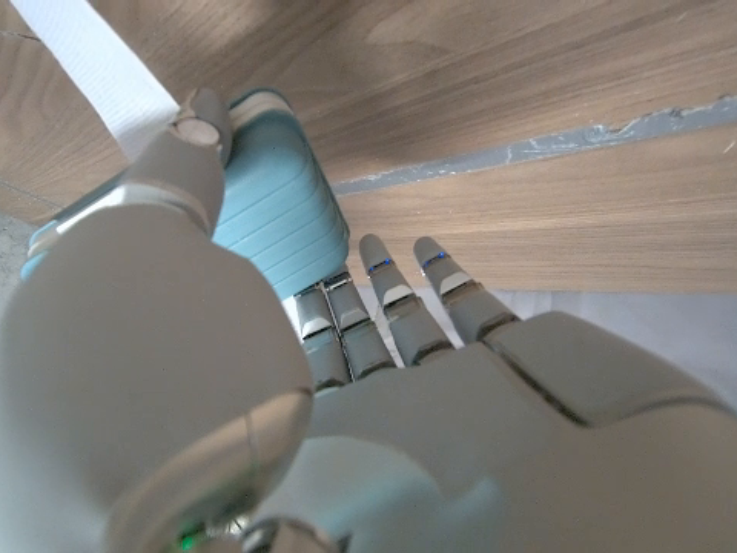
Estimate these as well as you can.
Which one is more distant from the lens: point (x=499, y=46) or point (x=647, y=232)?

point (x=647, y=232)

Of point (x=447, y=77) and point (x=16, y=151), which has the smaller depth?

point (x=447, y=77)

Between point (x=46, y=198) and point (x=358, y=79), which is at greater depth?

point (x=46, y=198)

